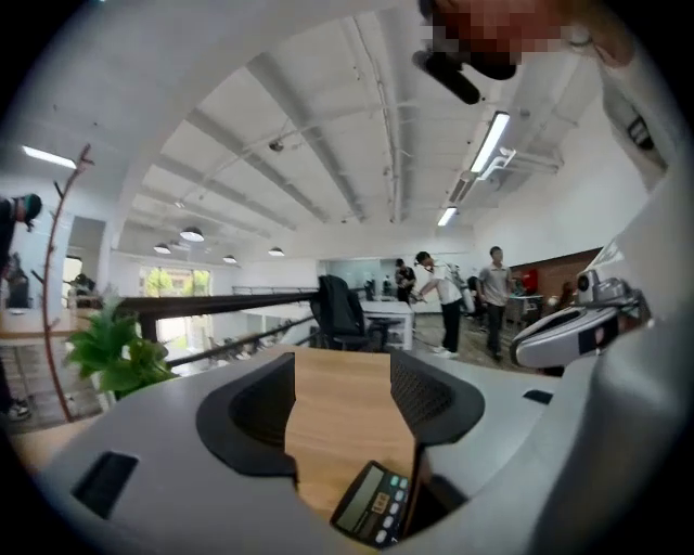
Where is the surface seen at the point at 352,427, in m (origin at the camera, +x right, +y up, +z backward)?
(0.018, -0.335, -0.281)

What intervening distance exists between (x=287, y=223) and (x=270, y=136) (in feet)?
13.487

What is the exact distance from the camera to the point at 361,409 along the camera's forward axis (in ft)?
1.123

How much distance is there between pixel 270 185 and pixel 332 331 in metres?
4.304

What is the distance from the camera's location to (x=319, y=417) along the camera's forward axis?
1.018 ft

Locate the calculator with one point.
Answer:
[374,504]

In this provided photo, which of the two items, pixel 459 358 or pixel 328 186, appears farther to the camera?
pixel 328 186

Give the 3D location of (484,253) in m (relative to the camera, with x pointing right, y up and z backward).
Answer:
(4.549, 0.709, -4.385)

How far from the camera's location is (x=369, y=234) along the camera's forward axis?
5.985 metres

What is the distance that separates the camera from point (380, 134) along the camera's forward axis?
228.7cm

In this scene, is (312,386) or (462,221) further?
(462,221)

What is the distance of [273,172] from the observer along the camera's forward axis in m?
3.451

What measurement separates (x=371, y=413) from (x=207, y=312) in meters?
0.682

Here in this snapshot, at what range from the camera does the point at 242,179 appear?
3437mm

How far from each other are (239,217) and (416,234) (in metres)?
6.469

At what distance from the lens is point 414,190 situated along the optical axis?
3818mm

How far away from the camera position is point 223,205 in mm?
4249

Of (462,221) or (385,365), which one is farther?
(462,221)
